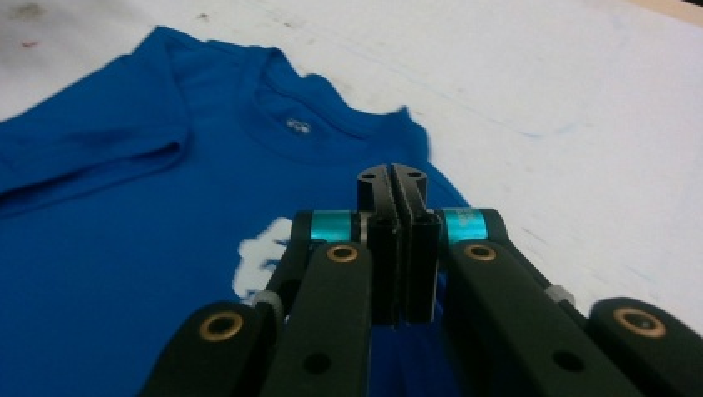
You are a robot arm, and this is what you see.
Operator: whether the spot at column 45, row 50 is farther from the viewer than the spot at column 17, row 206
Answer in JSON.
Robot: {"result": true}
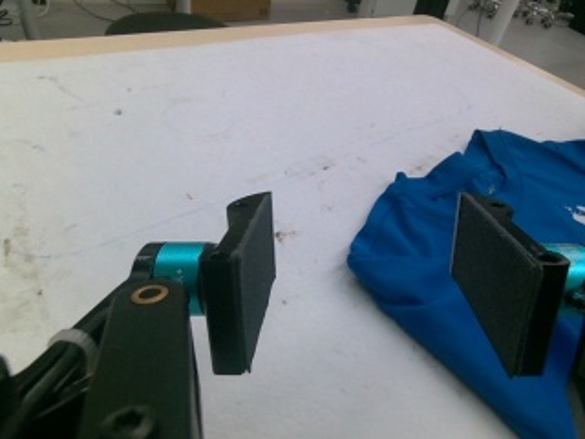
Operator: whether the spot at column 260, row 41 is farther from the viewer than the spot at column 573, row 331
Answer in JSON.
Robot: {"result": true}
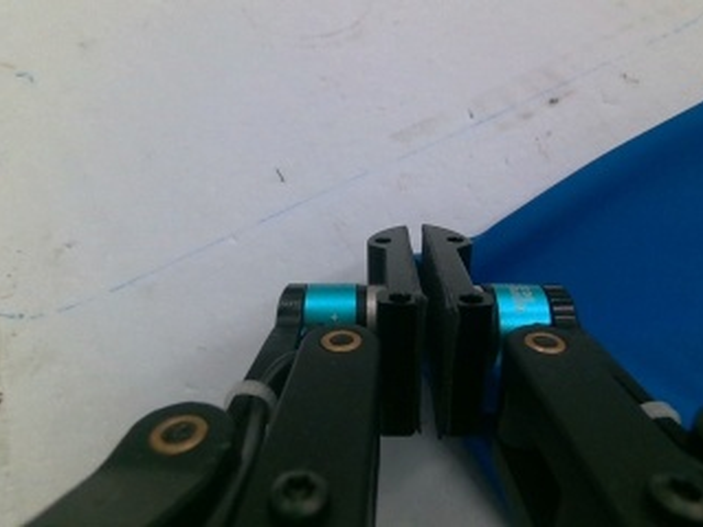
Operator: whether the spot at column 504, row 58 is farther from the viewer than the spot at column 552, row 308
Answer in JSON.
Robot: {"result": true}
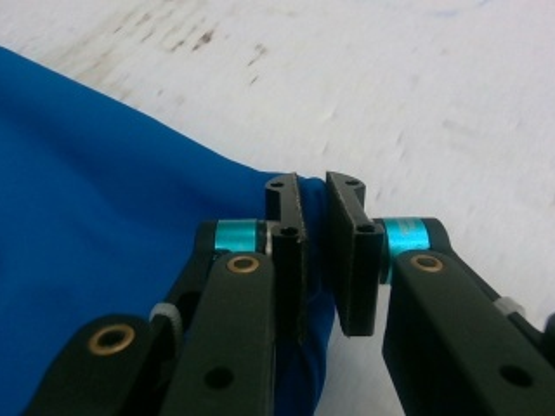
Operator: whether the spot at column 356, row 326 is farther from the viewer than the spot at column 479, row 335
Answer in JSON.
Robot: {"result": true}
